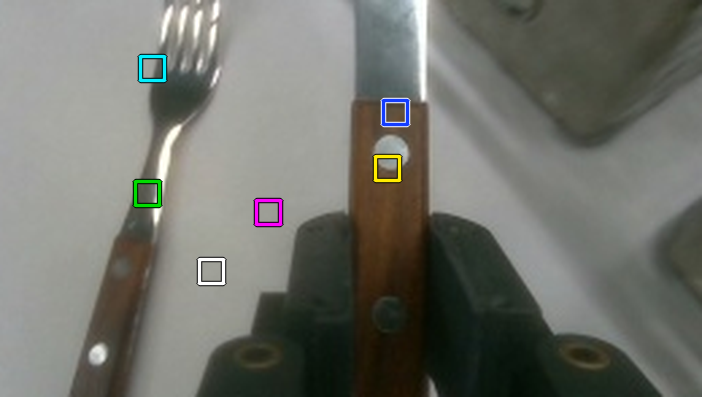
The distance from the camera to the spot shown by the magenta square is 19.2 cm.
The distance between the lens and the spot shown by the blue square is 8.7 cm.
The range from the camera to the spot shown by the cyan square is 21.6 cm.
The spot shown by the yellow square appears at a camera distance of 8.7 cm.
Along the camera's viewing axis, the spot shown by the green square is 19.8 cm out.
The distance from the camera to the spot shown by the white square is 18.7 cm.
